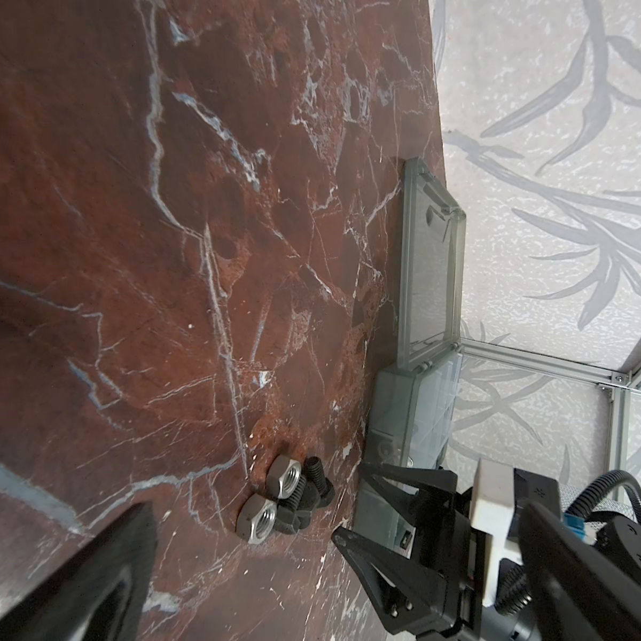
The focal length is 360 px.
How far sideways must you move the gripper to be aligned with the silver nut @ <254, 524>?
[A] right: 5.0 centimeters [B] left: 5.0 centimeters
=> B
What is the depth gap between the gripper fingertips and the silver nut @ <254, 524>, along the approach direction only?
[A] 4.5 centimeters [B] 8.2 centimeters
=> B
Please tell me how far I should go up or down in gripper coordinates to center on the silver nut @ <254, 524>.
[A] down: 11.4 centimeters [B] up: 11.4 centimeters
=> A
